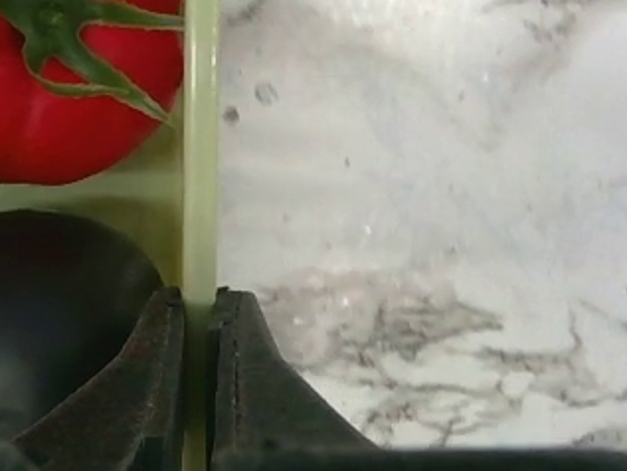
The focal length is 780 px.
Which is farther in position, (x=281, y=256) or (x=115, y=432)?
(x=281, y=256)

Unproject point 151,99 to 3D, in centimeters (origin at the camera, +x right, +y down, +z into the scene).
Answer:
(-3.3, -2.7, 15.2)

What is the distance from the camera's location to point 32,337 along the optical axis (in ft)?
0.466

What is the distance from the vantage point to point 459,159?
0.761ft

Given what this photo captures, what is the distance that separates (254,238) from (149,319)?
10.5 cm

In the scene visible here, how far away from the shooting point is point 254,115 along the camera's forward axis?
0.722ft

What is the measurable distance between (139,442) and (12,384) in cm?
6.9

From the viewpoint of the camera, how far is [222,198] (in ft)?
0.735

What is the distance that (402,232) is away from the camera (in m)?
0.235

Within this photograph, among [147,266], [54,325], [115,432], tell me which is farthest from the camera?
[147,266]

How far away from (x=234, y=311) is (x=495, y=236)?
13.0cm

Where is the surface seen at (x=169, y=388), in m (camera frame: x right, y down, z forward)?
(-0.019, 0.020, 0.100)

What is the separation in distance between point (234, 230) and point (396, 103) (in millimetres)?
59

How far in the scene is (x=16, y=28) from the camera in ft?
0.456

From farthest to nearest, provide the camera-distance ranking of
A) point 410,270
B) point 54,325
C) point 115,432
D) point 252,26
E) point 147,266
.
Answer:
point 410,270, point 252,26, point 147,266, point 54,325, point 115,432

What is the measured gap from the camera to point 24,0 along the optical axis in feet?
0.444

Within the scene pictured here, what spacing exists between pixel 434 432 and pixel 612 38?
0.131m

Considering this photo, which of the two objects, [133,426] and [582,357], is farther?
[582,357]

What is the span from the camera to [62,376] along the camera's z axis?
0.142 meters

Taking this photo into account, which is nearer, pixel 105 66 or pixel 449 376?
pixel 105 66

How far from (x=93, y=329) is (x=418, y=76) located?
0.123 m

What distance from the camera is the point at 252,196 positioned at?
22.5 cm

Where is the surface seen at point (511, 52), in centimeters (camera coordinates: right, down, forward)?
(5.7, -5.3, 22.7)
